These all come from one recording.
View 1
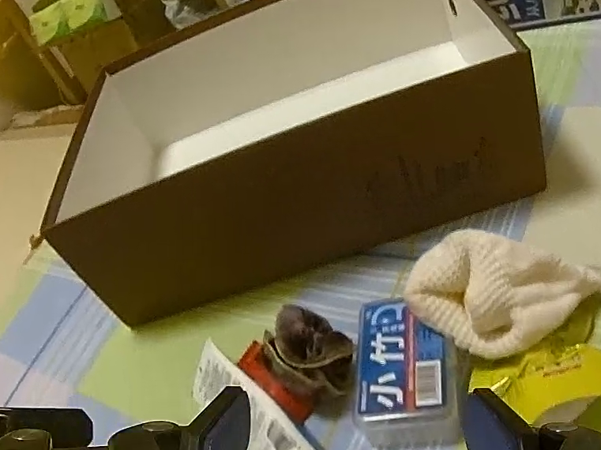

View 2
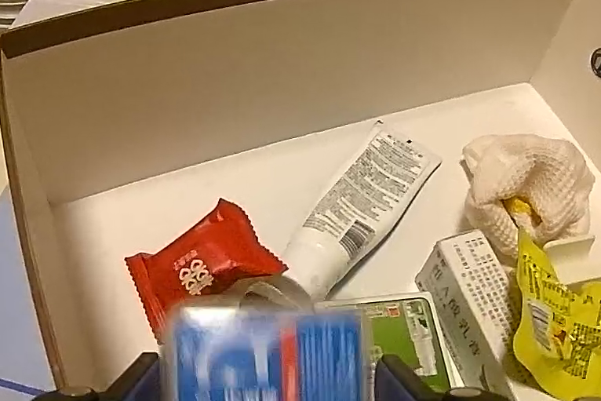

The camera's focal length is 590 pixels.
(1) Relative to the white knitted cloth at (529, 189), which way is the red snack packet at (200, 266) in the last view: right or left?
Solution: left
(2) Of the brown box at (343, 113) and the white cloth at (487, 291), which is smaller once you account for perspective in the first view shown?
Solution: white cloth
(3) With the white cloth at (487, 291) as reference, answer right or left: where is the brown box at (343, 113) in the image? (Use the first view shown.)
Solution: left
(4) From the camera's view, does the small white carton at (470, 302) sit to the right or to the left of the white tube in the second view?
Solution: right
